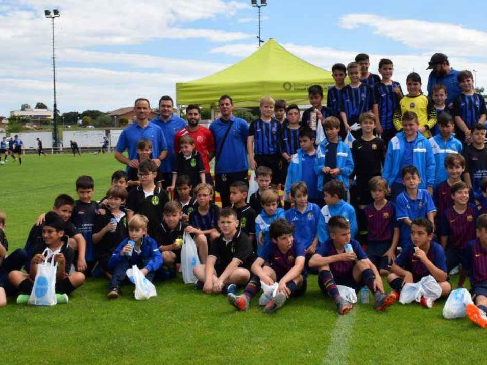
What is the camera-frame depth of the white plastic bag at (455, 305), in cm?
486.3
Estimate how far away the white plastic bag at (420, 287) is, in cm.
530.5
